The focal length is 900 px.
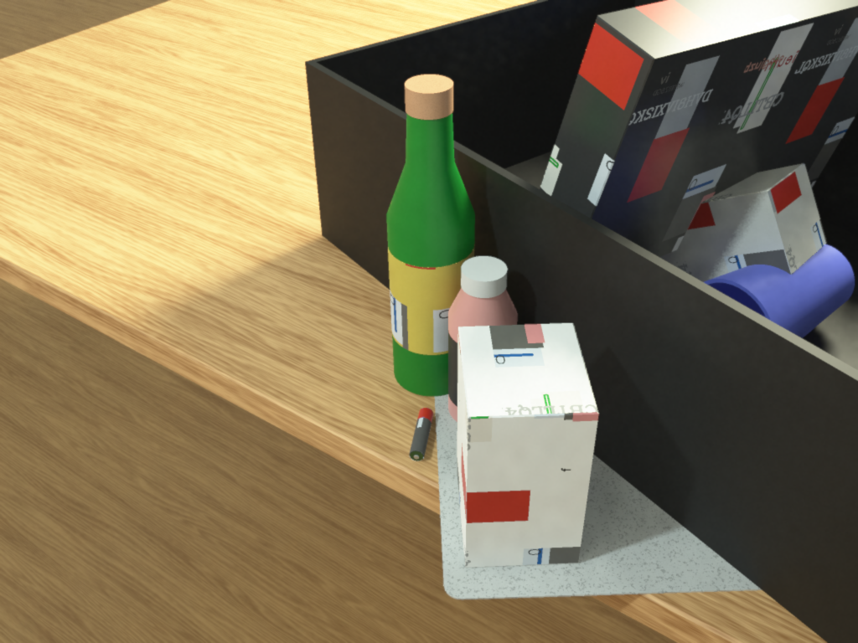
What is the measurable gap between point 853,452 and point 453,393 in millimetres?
273

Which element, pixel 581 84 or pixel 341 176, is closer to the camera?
pixel 581 84

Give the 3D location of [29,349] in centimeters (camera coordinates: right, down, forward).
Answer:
(-88.3, 6.2, 199.1)

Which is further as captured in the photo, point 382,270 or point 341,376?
point 382,270

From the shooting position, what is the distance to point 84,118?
3.535ft

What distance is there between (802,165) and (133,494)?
1.342m

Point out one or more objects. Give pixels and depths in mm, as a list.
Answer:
- box (753, 226): 664 mm

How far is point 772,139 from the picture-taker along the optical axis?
0.684 m

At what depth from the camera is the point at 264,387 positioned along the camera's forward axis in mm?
682

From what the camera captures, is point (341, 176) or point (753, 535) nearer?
point (753, 535)

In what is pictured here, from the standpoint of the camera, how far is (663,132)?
578 millimetres

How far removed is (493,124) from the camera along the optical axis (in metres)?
0.910

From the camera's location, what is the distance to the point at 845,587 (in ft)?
1.557

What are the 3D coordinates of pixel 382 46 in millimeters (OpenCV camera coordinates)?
(-40, -240, 783)

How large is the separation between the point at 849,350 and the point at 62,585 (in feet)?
4.228

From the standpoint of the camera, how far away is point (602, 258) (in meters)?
0.536

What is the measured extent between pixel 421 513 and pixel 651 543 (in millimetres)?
1073

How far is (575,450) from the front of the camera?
0.488 m
